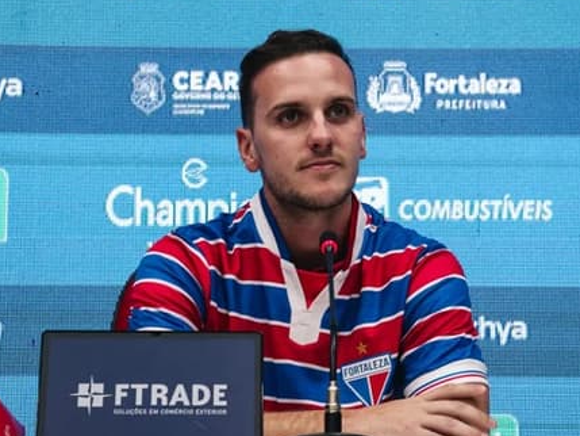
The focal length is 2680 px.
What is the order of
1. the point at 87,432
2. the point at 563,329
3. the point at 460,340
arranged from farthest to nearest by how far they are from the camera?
the point at 563,329 > the point at 460,340 > the point at 87,432

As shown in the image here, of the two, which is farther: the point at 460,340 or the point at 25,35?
the point at 25,35

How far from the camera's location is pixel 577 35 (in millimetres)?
6320

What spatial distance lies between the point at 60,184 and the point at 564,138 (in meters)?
1.17

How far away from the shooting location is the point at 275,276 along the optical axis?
5068mm

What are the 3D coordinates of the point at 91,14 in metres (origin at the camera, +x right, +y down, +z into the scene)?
(-0.47, -0.48, 6.32)

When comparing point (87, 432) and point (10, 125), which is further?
point (10, 125)

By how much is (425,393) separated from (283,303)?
57 centimetres

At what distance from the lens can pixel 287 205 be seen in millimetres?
5220

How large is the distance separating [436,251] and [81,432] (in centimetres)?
199

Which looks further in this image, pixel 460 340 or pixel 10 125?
pixel 10 125

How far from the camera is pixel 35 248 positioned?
6081 millimetres

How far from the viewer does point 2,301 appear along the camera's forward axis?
6031 millimetres

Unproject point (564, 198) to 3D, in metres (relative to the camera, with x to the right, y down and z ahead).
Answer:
(0.63, -0.04, 6.12)

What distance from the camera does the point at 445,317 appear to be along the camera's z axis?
494cm

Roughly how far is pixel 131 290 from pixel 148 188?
44.6 inches

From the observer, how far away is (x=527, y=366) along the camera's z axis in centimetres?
600

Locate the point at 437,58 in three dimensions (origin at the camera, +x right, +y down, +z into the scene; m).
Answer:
(0.34, -0.37, 6.27)

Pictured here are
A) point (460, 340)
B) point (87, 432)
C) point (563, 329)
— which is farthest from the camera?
point (563, 329)

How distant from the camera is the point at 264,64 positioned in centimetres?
558

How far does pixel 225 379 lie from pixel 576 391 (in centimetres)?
264

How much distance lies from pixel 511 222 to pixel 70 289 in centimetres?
101

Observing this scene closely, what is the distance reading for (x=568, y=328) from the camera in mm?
6052
